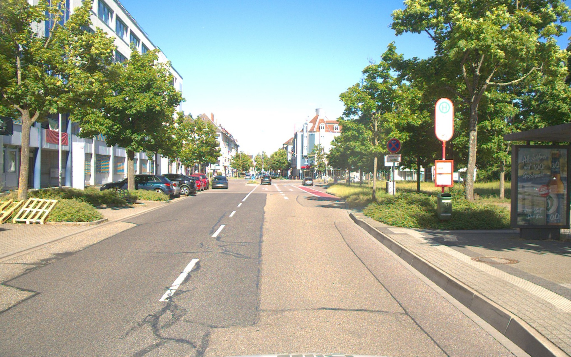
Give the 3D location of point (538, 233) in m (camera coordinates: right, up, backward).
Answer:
(5.81, -1.30, -11.21)

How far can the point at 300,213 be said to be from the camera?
1970 cm

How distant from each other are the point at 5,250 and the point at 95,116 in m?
15.7

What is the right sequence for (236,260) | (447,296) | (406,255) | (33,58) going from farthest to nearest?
1. (33,58)
2. (406,255)
3. (236,260)
4. (447,296)

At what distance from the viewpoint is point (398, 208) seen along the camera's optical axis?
48.4 ft

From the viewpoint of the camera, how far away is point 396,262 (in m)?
9.11

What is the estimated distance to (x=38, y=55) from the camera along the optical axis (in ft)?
47.1

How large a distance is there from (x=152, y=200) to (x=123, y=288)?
1958cm

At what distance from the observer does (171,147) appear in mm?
33714

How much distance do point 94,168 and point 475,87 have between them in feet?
124

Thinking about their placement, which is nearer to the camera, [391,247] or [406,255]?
[406,255]

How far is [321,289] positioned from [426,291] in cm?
153

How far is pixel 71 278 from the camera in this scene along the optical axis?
704 cm

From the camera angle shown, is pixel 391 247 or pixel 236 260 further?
pixel 391 247

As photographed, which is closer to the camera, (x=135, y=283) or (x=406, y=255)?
(x=135, y=283)

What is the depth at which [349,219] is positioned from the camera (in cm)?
1811

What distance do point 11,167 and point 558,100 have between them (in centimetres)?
3245

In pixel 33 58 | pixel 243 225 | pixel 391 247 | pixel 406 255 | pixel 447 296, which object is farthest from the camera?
pixel 33 58

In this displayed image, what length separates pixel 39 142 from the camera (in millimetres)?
33966

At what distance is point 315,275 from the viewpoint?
24.1 feet

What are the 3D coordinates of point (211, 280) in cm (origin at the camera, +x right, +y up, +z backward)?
(-113, -143, -690)

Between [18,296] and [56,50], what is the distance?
11141 mm

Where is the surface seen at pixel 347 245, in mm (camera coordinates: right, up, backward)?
(1296, -1510, -10874)
